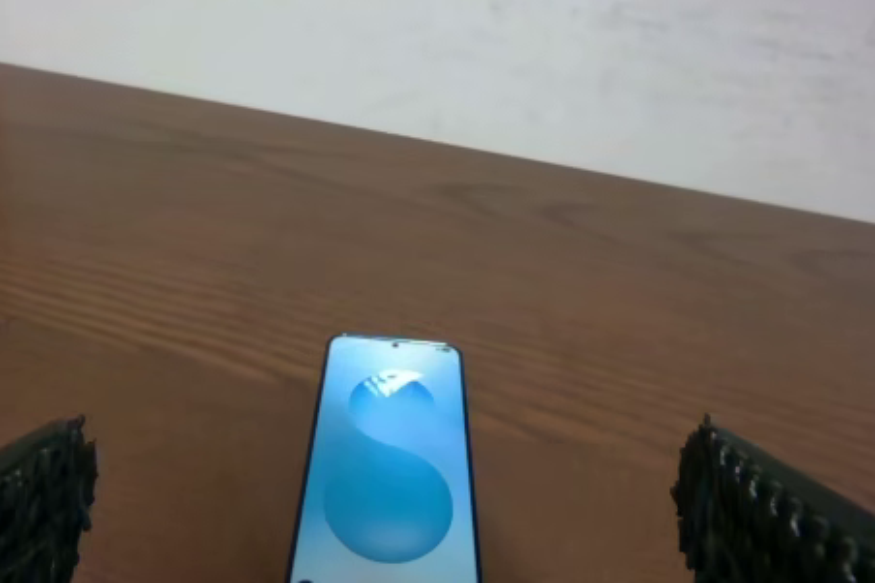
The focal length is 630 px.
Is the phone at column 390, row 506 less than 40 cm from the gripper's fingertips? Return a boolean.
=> true
